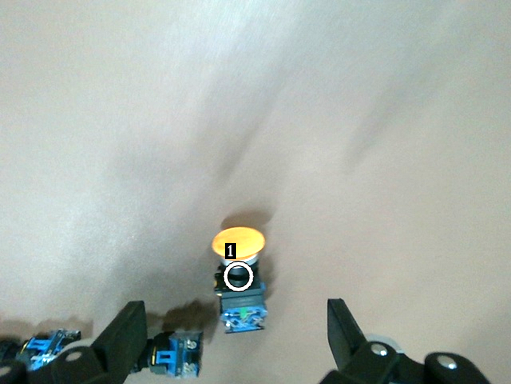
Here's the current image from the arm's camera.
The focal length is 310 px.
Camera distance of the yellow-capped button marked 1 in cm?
Estimated at 23.3 cm.
